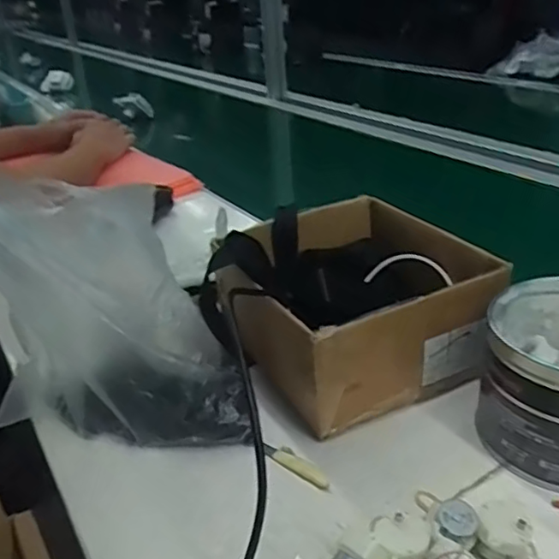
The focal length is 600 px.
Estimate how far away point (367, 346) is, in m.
0.505
